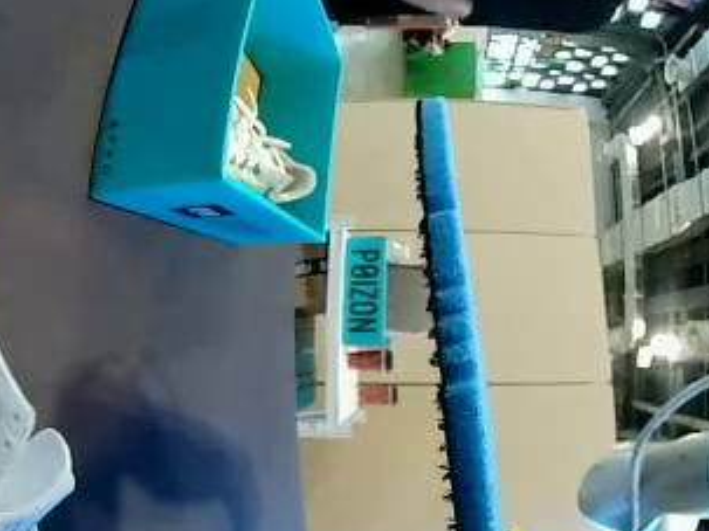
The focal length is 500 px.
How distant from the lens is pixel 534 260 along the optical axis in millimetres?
2331

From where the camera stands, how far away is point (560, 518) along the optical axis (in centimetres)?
186.2

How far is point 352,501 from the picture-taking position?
2.017 metres

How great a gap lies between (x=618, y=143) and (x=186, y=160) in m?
8.360

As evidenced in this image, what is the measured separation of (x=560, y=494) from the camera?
190.3cm

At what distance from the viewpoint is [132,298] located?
1.555 feet

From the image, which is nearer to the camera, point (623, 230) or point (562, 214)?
point (562, 214)

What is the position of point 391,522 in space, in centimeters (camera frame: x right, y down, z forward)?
(11.9, 112.0, 197.0)

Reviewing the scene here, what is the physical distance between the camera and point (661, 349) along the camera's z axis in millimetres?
6089

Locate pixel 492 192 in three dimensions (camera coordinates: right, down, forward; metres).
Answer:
(0.696, -0.385, 2.476)

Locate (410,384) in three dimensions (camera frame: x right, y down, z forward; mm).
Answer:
(236, 514, 2088)

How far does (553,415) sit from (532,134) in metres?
1.506

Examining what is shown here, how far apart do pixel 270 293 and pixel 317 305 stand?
3.160 feet

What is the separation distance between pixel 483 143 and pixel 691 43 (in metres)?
5.845

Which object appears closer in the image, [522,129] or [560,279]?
[560,279]

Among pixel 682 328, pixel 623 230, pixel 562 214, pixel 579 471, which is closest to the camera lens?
pixel 579 471

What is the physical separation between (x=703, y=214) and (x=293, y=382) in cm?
649.7

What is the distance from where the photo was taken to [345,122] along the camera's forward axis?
270.8 cm

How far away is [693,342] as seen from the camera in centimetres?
554.8

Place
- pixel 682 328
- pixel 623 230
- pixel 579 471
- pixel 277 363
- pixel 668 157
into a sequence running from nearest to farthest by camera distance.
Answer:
pixel 277 363 → pixel 579 471 → pixel 682 328 → pixel 668 157 → pixel 623 230

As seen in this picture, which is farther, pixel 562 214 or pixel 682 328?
pixel 682 328

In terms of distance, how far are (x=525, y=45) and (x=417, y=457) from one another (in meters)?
7.438

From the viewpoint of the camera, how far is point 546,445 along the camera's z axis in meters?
2.003
